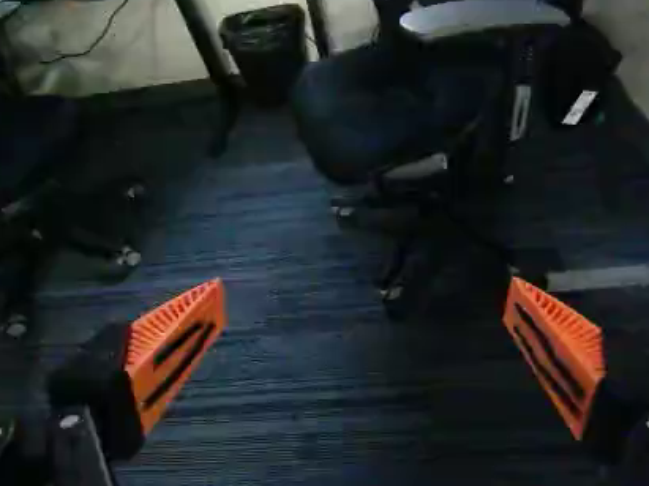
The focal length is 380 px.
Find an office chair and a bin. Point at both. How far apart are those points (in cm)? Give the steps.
Office chair: at (430, 78), depth ≈ 86.0 cm
Bin: at (266, 49), depth ≈ 169.4 cm
Gap in the image plane ≈ 70.6 cm
Depth gap = 169.4 - 86.0 = 83.4 cm
Distance = √(gap in the image plane² + depth gap²) = √(70.6² + 83.4²) = 109.3 cm
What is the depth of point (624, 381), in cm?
11.8
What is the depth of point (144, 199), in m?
1.555
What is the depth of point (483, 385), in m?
0.901
